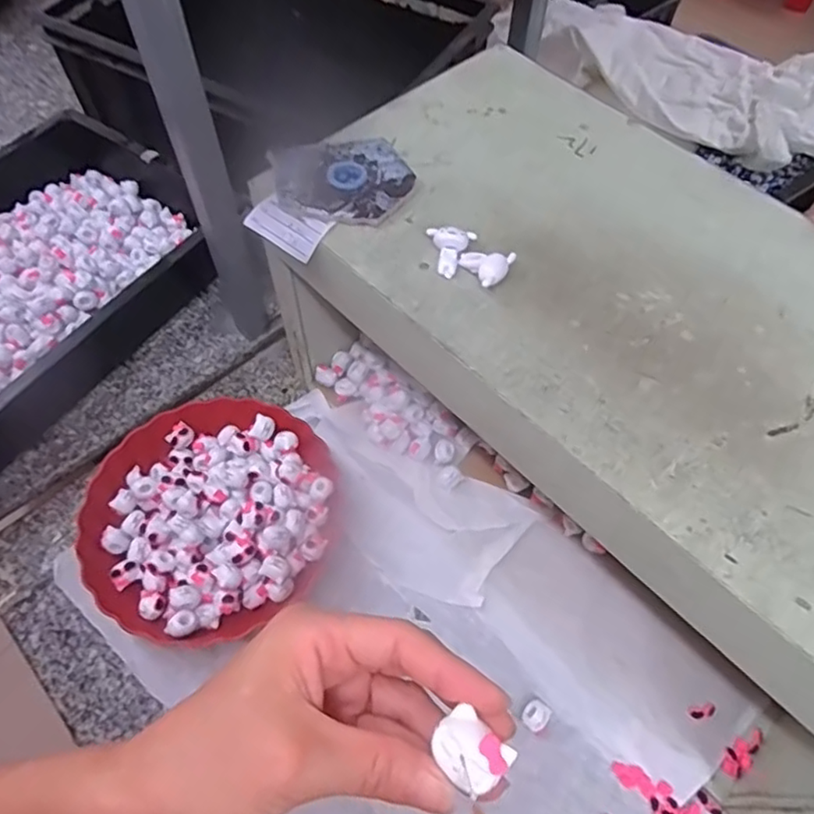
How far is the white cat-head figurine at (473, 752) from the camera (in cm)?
21.0
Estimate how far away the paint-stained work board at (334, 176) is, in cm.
47.3
